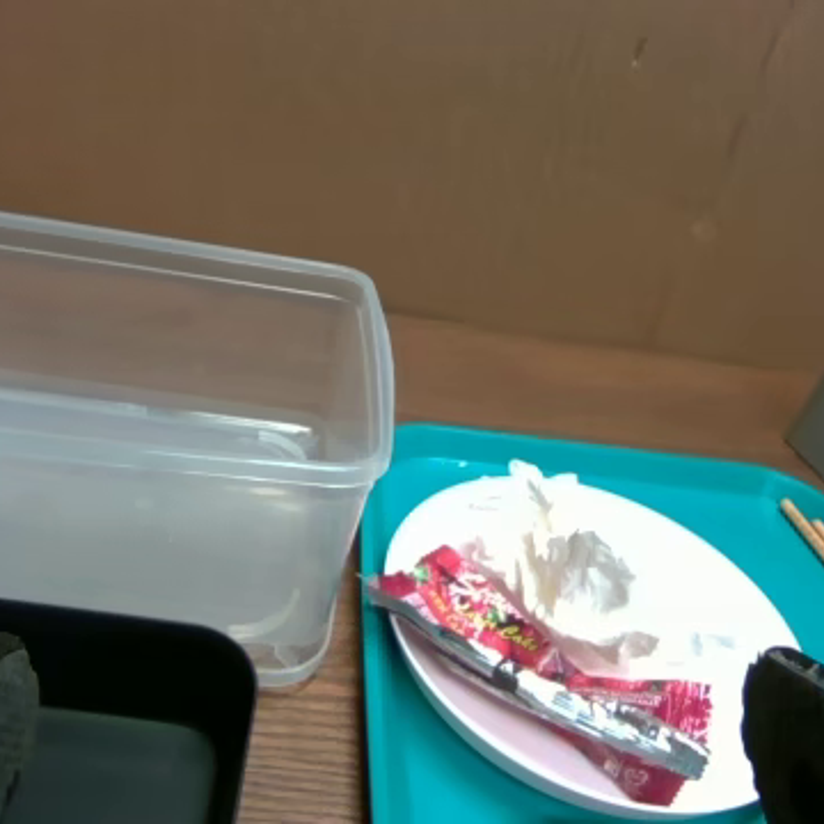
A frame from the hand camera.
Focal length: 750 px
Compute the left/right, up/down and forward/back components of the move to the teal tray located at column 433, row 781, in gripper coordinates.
Right 1.5 centimeters, down 16.4 centimeters and forward 11.1 centimeters
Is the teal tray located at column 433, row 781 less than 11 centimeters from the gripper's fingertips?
No
